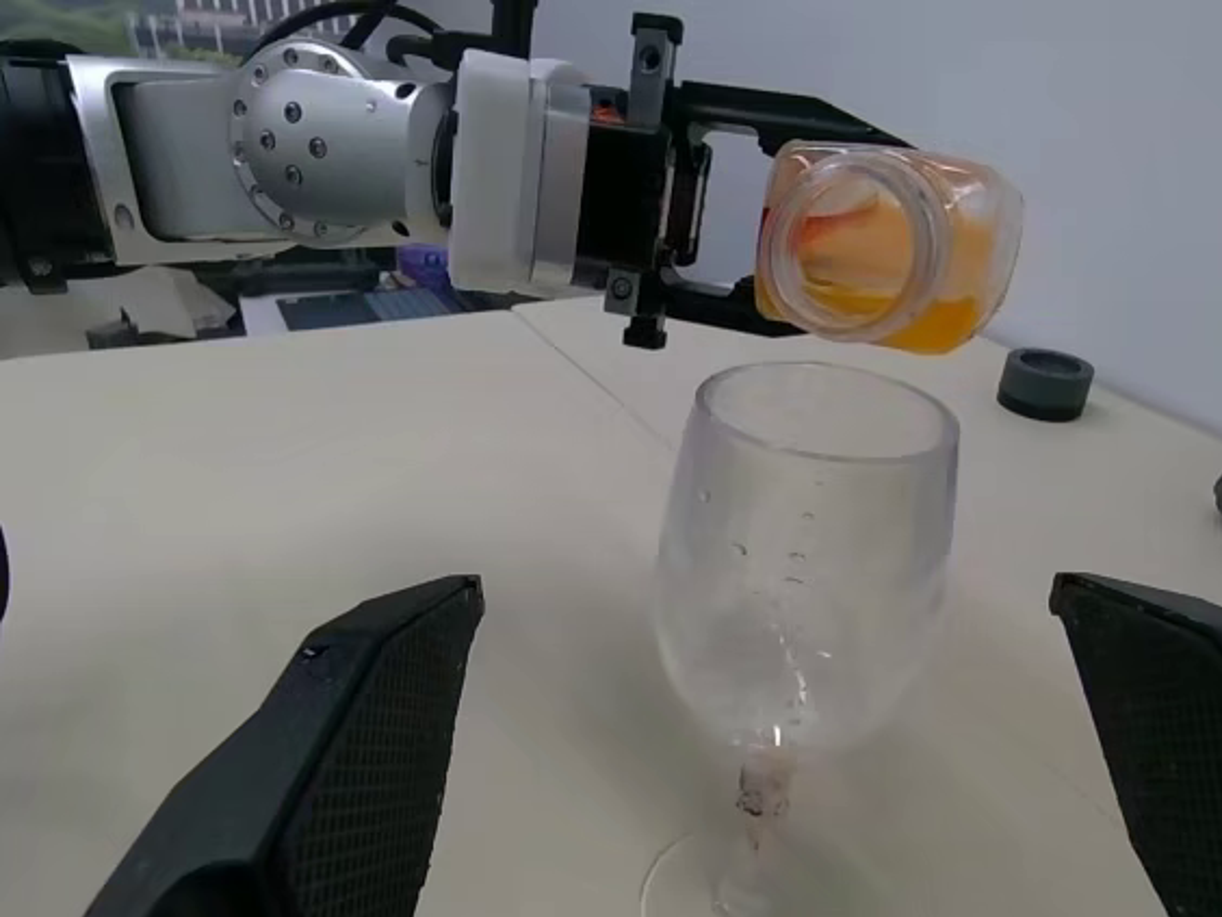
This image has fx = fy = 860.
1. Give me the depth of the orange drink at [952, 276].
21 centimetres
2. Could you tell me the width of the orange drink at [952, 276]?
5 centimetres
3. Looking at this picture, how long is the orange drink at [952, 276]?
7 centimetres
